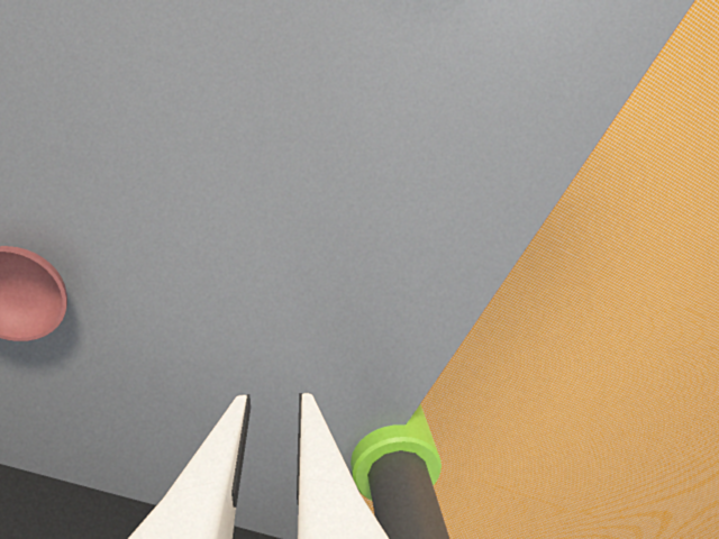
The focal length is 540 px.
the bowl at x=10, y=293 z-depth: 0.425 m
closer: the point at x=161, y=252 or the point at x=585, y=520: the point at x=161, y=252
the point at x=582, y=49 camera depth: 0.409 m
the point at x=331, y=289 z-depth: 0.466 m
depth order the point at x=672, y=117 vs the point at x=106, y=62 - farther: the point at x=672, y=117
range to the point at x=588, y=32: 0.404 m
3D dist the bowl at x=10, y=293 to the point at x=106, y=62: 0.202 m
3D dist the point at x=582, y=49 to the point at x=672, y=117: 1.199 m
